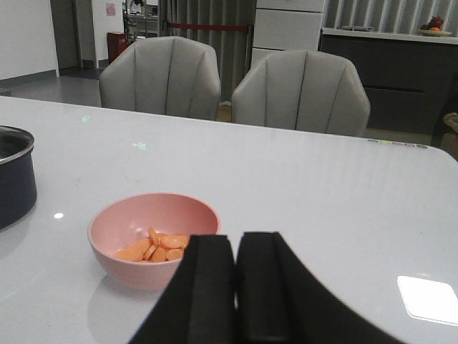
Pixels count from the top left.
The forward distance from the fingertips along the gripper's pointing direction to the bowl at <147, 240> is 257 mm.
The horizontal offset in the image from the tool tip to the bowl at <147, 240> is 98 mm left.
